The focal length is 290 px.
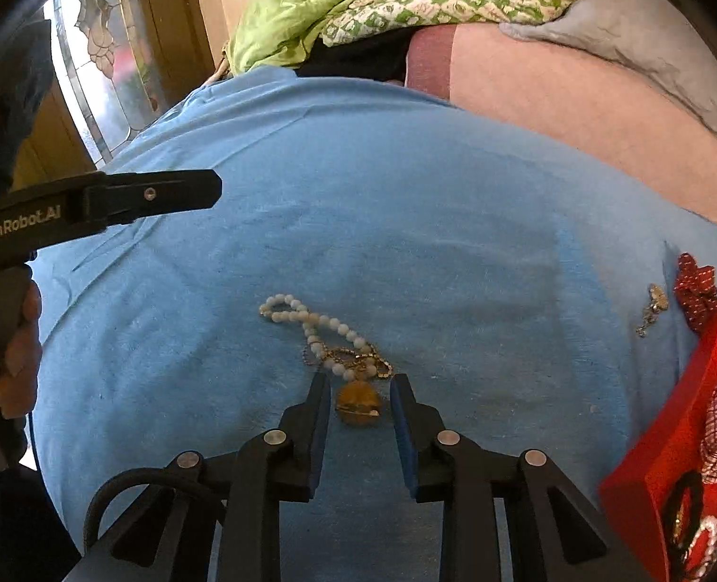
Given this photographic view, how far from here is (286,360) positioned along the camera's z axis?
0.142 m

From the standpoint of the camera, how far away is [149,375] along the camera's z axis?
137 millimetres

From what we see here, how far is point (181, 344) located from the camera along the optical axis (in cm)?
15.0

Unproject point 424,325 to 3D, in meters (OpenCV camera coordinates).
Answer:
(0.035, 0.018, 0.150)

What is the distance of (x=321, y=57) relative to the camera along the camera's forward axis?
0.484 metres

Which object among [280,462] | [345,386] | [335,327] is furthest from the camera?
[335,327]

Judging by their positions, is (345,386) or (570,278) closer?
(345,386)

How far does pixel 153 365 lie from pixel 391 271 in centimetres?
16.0

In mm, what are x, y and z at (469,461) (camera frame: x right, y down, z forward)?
(30, 45, 64)

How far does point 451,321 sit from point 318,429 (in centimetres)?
9.5

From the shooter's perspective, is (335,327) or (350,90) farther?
(350,90)

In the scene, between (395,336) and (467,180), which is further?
(467,180)

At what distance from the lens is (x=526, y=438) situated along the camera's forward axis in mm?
106

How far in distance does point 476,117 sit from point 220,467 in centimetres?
48.8

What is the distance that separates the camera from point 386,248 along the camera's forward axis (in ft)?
0.614

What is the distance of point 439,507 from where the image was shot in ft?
0.303

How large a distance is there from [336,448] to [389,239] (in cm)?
13.4

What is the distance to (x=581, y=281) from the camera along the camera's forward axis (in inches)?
6.24

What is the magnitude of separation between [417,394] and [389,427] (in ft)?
0.067

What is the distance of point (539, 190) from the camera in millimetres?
227

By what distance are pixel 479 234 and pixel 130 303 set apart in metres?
0.266

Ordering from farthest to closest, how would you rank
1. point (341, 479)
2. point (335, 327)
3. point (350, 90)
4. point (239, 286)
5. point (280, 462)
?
point (350, 90), point (239, 286), point (335, 327), point (341, 479), point (280, 462)

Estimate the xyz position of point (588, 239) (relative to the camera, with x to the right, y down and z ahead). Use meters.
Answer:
(0.192, -0.046, 0.184)
